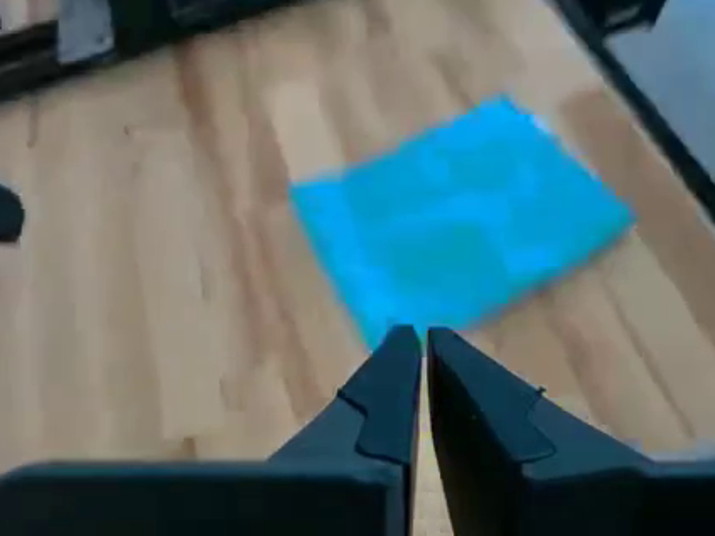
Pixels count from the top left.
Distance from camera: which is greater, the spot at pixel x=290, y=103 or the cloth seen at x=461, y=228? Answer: The spot at pixel x=290, y=103
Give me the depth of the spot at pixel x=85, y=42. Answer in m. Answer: 0.530 meters
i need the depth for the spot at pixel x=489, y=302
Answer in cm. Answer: 36.7 centimeters
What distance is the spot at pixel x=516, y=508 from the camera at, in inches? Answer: 2.3 inches
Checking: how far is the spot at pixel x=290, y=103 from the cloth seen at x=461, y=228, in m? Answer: 0.202 meters
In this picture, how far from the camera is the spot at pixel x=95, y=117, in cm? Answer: 51.4 centimeters
